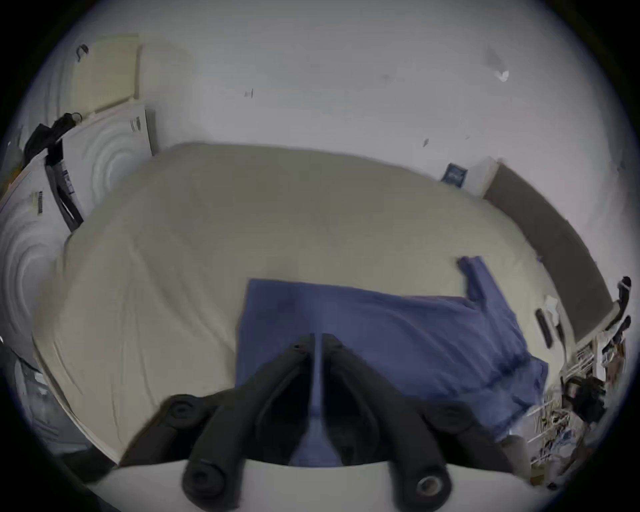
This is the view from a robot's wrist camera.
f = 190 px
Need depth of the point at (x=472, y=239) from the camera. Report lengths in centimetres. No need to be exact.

51 centimetres.

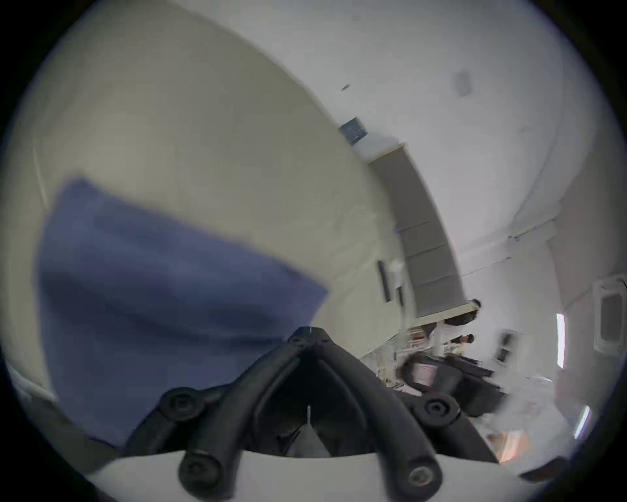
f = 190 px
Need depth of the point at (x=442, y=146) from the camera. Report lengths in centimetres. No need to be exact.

117 centimetres.

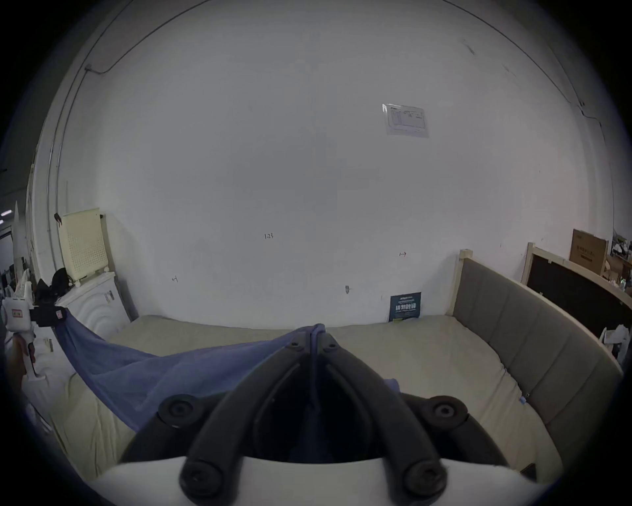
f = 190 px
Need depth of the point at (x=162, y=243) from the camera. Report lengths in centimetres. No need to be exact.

84 centimetres.

